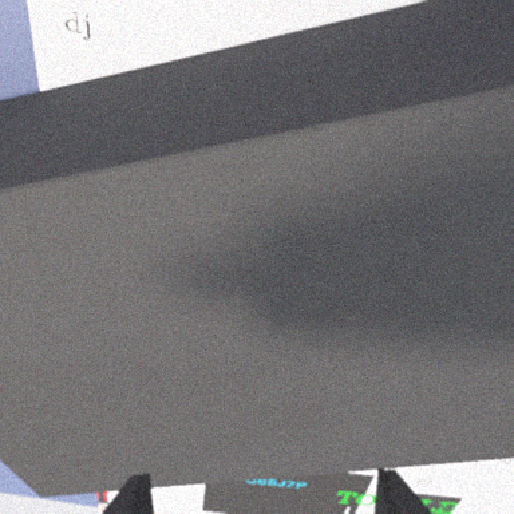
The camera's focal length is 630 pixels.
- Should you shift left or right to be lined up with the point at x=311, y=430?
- right
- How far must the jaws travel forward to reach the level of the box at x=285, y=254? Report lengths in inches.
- around 1.9 in
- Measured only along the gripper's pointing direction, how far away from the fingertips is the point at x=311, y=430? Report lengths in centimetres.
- around 7.2 cm
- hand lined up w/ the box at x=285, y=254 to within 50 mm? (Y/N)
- Y
